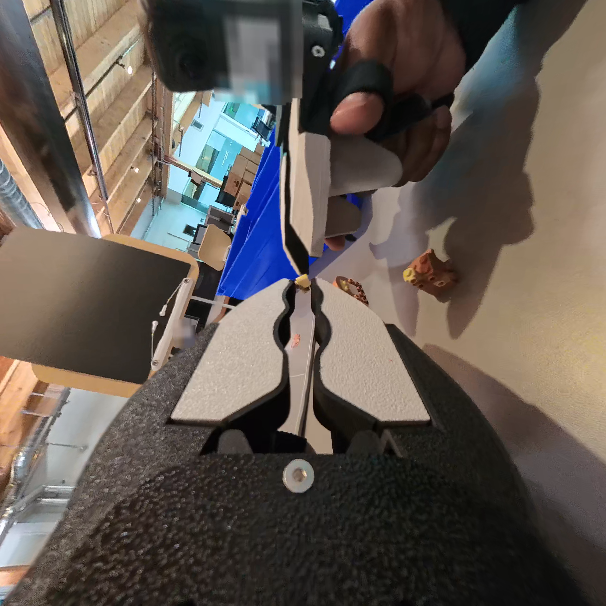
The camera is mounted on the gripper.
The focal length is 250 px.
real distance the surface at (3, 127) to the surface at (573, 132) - 3.78 m.
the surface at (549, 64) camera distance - 0.15 m.
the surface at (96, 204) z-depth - 4.58 m.
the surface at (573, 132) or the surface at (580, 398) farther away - The surface at (573, 132).
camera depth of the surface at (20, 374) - 4.22 m.
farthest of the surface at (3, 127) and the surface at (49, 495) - The surface at (49, 495).
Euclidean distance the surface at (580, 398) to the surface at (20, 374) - 6.42 m.
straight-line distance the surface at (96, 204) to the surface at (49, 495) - 5.53 m.
